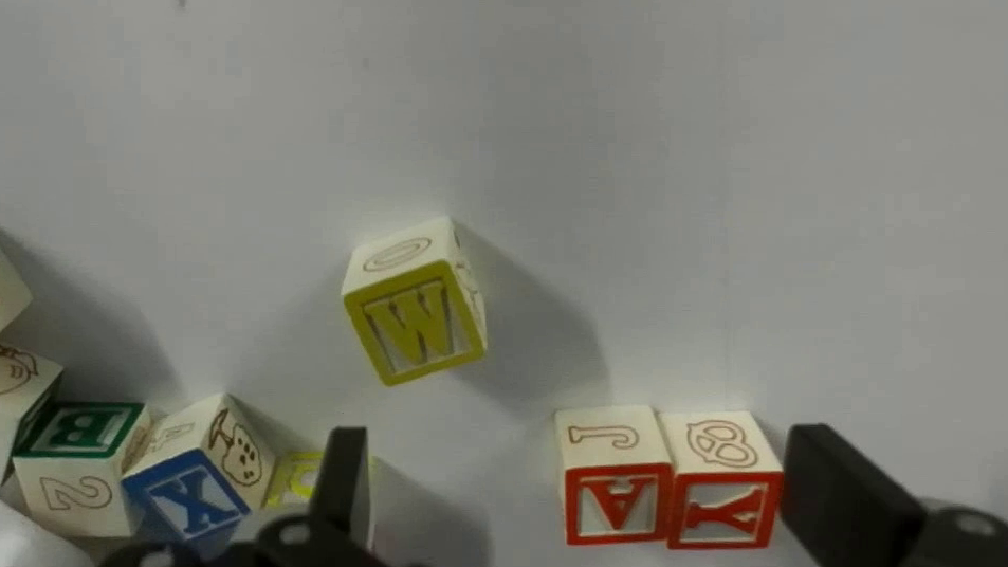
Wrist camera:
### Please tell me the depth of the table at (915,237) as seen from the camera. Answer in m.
0.212

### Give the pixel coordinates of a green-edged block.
(78,472)

